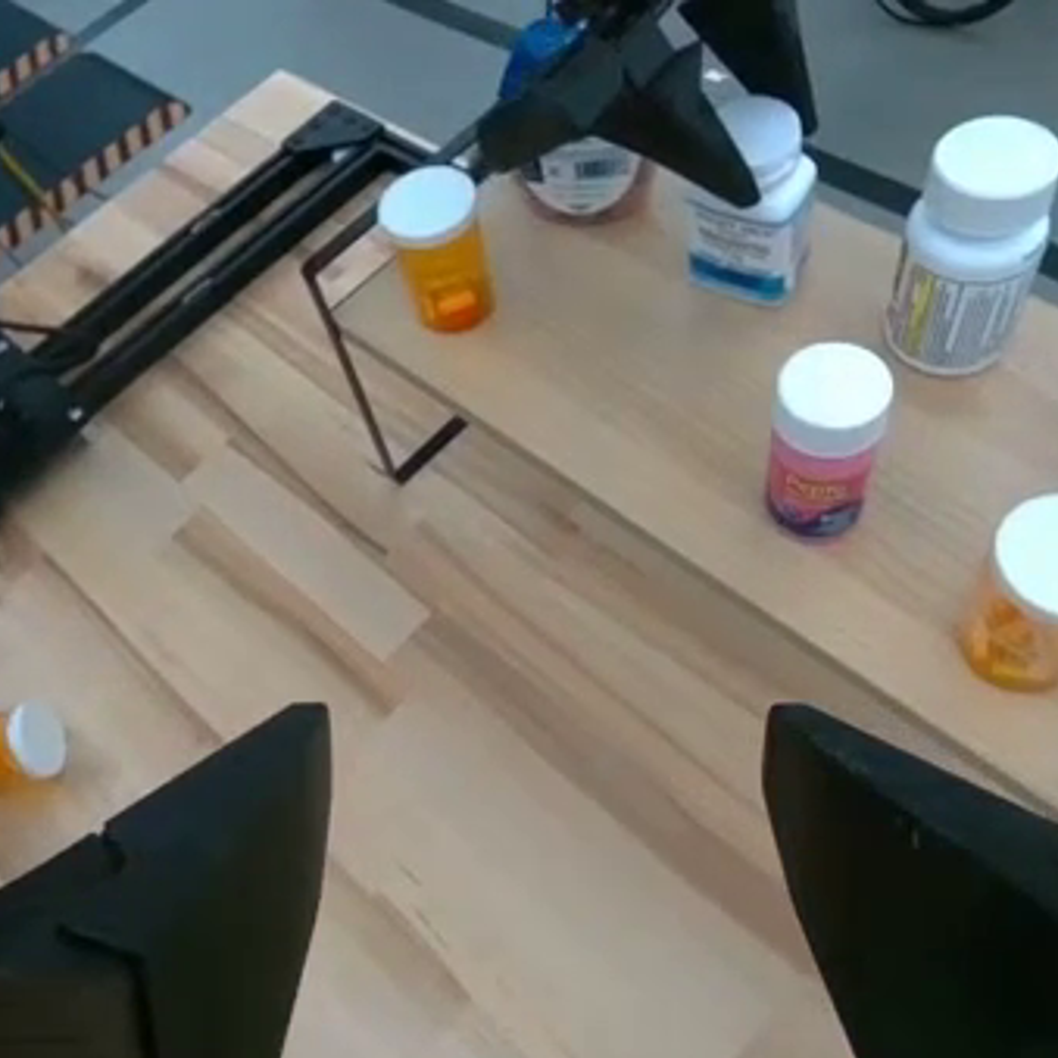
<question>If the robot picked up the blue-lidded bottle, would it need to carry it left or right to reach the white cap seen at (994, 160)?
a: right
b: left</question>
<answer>a</answer>
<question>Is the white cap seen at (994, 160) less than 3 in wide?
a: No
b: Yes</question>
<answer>b</answer>
